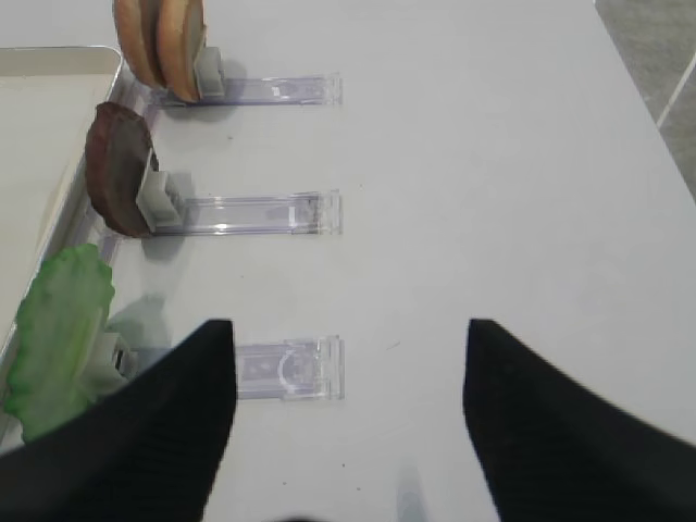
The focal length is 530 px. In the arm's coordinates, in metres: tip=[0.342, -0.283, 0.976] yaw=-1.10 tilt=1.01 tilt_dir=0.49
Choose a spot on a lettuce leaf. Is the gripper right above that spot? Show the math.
Lettuce leaf: at (61, 332)
Where the gripper would land: (359, 515)
Error right in the picture: about -0.148 m
Error up in the picture: about 0.072 m
Picture right, in the arm's axes = (cos(yaw), sin(yaw)) = (cos(-1.10), sin(-1.10)) = (0.454, -0.891)
Picture up, in the arm's axes = (-sin(yaw), cos(yaw)) = (0.891, 0.454)
Move = error right * picture right + error up * picture up = -0.148 * (0.454, -0.891) + 0.072 * (0.891, 0.454) = (-0.003, 0.165) m
New position = tip + move = (0.342, -0.283) + (-0.003, 0.165) = (0.339, -0.118) m
Length of the move = sqrt((-0.003)^2 + 0.165^2) = 0.165 m
Lined up (within 0.02 m)? 0.165 >= 0.02, so no
